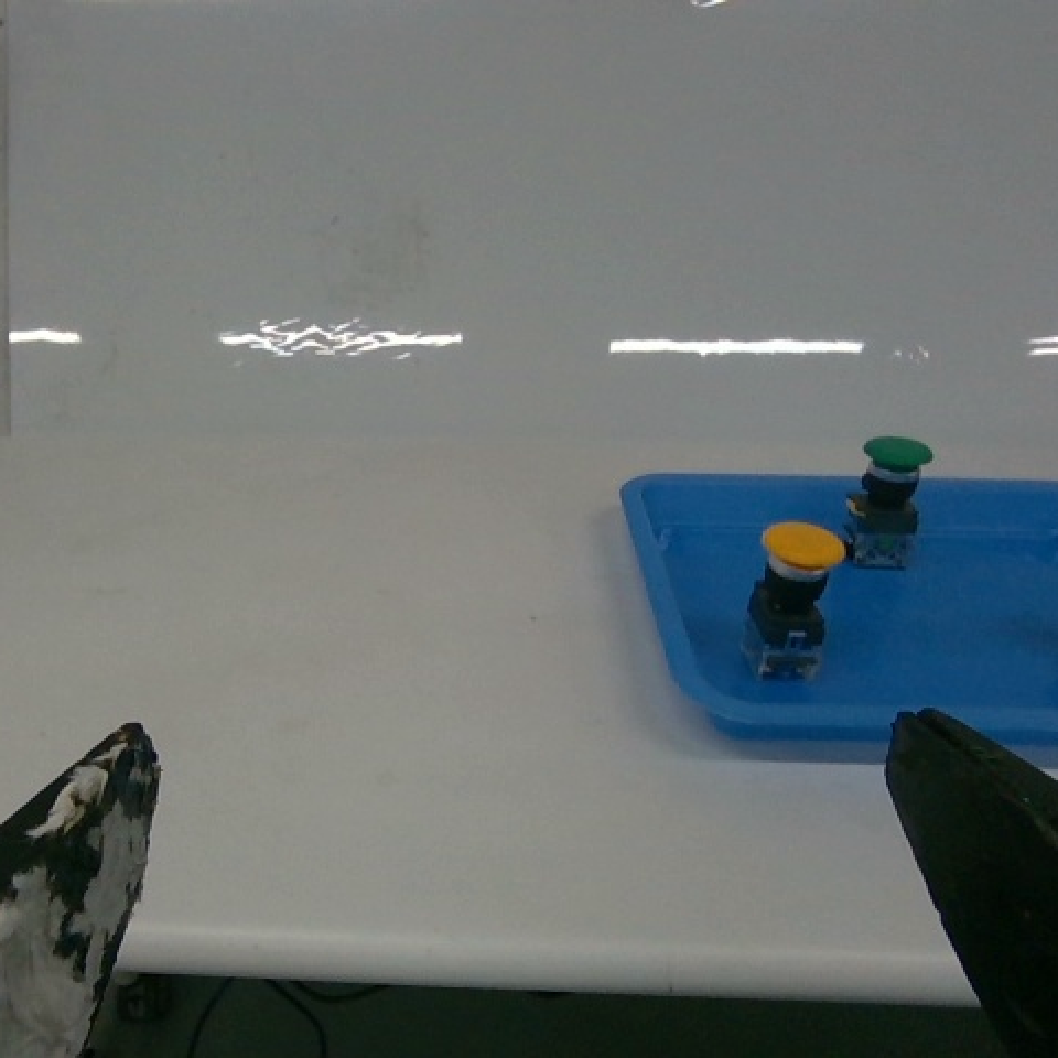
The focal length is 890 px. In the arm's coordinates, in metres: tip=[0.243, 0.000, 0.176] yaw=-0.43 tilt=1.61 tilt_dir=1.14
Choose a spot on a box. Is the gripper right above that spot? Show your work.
Box: at (873, 708)
Spot straight below the gripper: below the image
Gap right in the image ≈ 0.184 m
Gap up in the image ≈ 0.237 m
Image right, in the arm's axes = (cos(yaw), sin(yaw)) = (cos(-0.43), sin(-0.43)) = (0.909, -0.417)
Image up, in the arm's axes = (-sin(yaw), cos(yaw)) = (0.417, 0.909)
Move = gap right × image right + gap up × image up = 0.184 × (0.909, -0.417) + 0.237 × (0.417, 0.909) = (0.266, 0.139) m
Goal = tip + move = (0.243, 0.000) + (0.266, 0.139) = (0.509, 0.139) m
Length of the move = √(0.266² + 0.139²) = 0.300 m
Lined up (within 0.02 m)? 0.300 ≥ 0.02, so no
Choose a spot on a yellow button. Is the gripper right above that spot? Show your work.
Yellow button: at (794, 594)
Spot straight below the gripper: below the image
Gap right in the image ≈ 0.162 m
Gap up in the image ≈ 0.292 m
Image right, in the arm's axes = (cos(yaw), sin(yaw)) = (cos(-0.43), sin(-0.43)) = (0.909, -0.417)
Image up, in the arm's axes = (-sin(yaw), cos(yaw)) = (0.417, 0.909)
Move = gap right × image right + gap up × image up = 0.162 × (0.909, -0.417) + 0.292 × (0.417, 0.909) = (0.269, 0.198) m
Goal = tip + move = (0.243, 0.000) + (0.269, 0.198) = (0.512, 0.198) m
Length of the move = √(0.269² + 0.198²) = 0.334 m
Lined up (within 0.02 m)? 0.334 ≥ 0.02, so no
